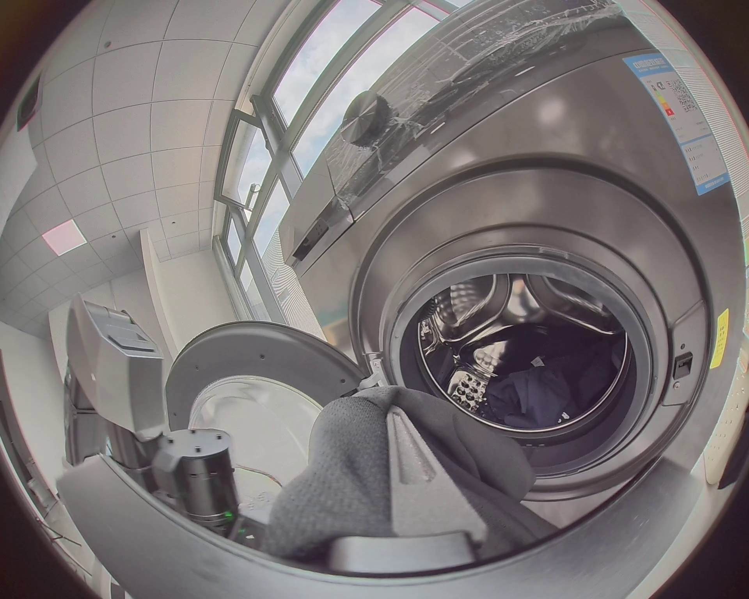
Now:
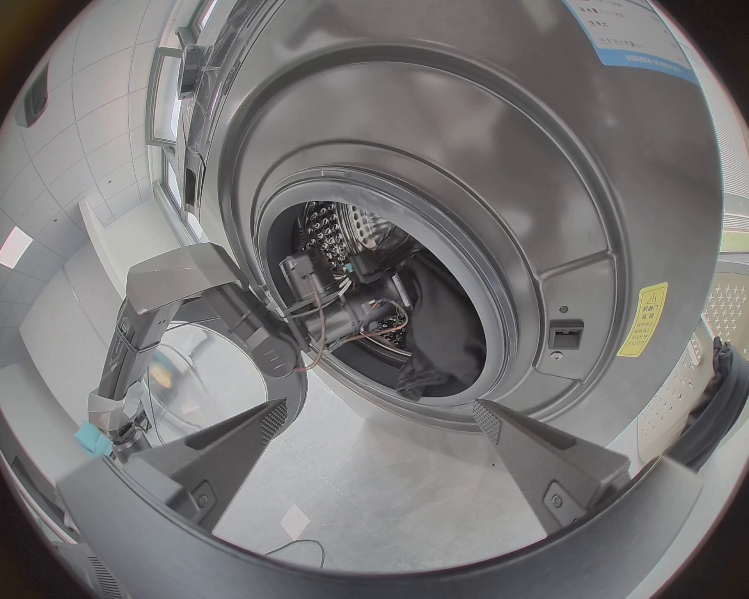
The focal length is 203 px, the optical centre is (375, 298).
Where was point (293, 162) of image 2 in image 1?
[497, 236]
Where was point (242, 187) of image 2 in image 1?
[402, 249]
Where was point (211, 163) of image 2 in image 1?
[368, 220]
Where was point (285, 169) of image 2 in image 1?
[483, 240]
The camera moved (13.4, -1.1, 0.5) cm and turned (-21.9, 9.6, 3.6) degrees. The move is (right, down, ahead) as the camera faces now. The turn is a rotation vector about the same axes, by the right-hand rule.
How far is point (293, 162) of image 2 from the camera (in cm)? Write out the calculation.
In image 1: (497, 236)
Lens distortion: too large to triangulate
Depth by eye ≈ 12.8 cm
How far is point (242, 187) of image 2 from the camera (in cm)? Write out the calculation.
In image 1: (402, 249)
Lens distortion: too large to triangulate
Depth by eye ≈ 17.7 cm
